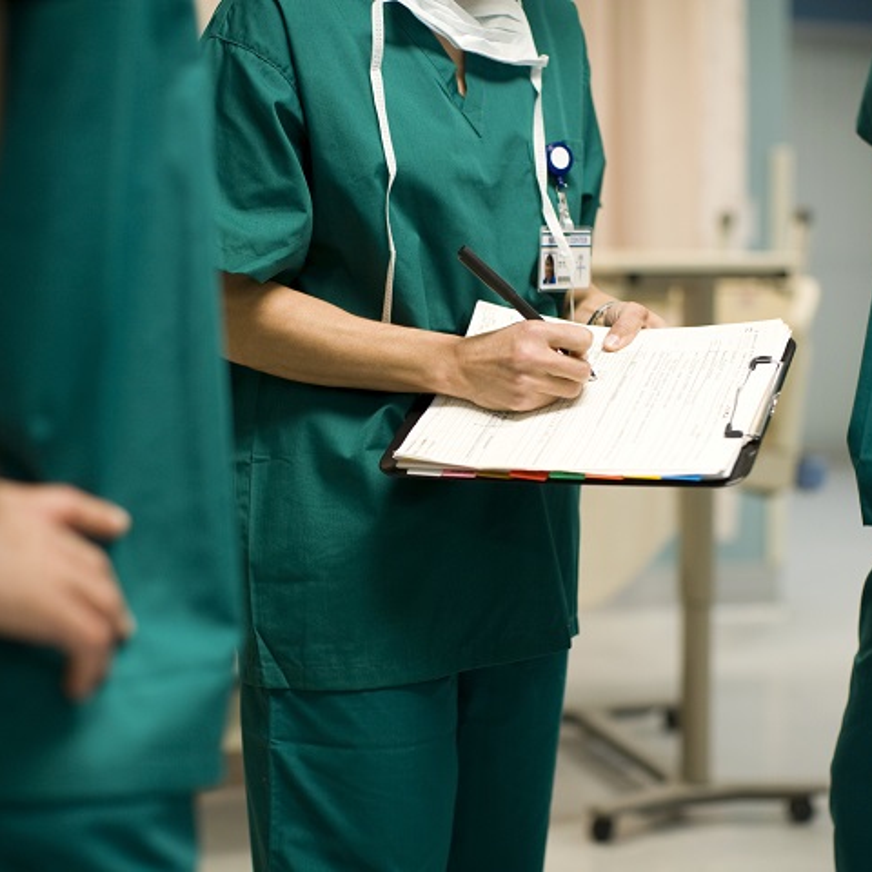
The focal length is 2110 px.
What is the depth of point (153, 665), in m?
1.146
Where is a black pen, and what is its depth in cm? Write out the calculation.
Location: (502, 287)
Endpoints: (460, 249), (594, 375)
Span in the image = sqrt((594 - 460)^2 + (375 - 249)^2) = 184 px
Actual span ≈ 14.2 cm
Distance from the camera = focal length * actual span / span in the image = 2110 * 14.2 / 184 = 162.8 cm
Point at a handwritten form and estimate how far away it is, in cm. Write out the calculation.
Location: (620, 407)
Endpoints: (395, 455), (776, 378)
Span in the image = sqrt((776 - 395)^2 + (455 - 378)^2) = 389 px
Actual span ≈ 29.5 cm
Distance from the camera = focal length * actual span / span in the image = 2110 * 29.5 / 389 = 160.0 cm
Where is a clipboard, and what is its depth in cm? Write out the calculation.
Location: (602, 480)
Endpoints: (384, 473), (765, 429)
Span in the image = sqrt((765 - 384)^2 + (473 - 429)^2) = 384 px
Actual span ≈ 27.5 cm
Distance from the camera = focal length * actual span / span in the image = 2110 * 27.5 / 384 = 151.1 cm
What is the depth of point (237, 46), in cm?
162.3
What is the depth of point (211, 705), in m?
1.164
